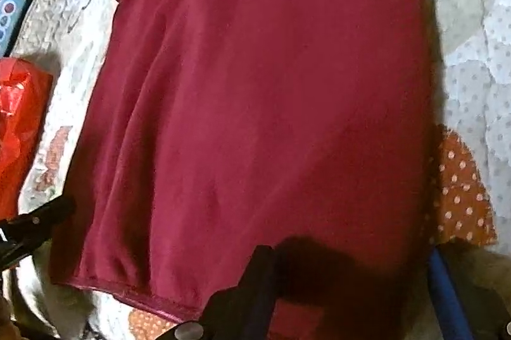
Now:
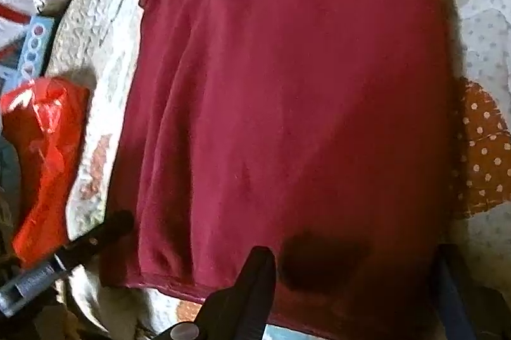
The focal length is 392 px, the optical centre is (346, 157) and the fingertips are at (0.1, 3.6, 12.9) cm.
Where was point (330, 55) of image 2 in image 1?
[310, 86]
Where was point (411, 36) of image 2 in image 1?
[394, 78]
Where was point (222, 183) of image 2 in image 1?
[187, 198]
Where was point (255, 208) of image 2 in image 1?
[221, 229]
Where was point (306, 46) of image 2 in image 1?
[285, 73]
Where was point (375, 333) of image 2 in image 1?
out of view
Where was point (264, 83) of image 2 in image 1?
[239, 104]
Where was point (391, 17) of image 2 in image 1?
[377, 56]
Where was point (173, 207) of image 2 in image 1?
[133, 215]
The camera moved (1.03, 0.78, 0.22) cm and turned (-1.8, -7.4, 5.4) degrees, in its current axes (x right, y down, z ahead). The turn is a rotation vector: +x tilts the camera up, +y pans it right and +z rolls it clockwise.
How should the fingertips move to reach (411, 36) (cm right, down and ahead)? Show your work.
In image 1: (394, 78)
Lens distortion: too large to triangulate
Depth ≈ 13.5 cm
Right of the camera ≈ 2.4 cm
Down from the camera ≈ -4.3 cm
Offset = (right, down, depth) - fingertips = (2.4, -4.3, 13.5) - (0.1, 3.6, 12.9) = (2.3, -7.9, 0.6) cm
Would closing now pinch that exact spot? no
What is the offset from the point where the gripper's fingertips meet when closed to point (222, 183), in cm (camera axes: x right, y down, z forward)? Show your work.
In image 1: (187, 198)
Lens distortion: too large to triangulate
Depth ≈ 19.0 cm
Right of the camera ≈ -6.2 cm
Down from the camera ≈ 1.3 cm
Offset = (right, down, depth) - fingertips = (-6.2, 1.3, 19.0) - (0.1, 3.6, 12.9) = (-6.3, -2.3, 6.1) cm
Would closing now pinch that exact spot? no
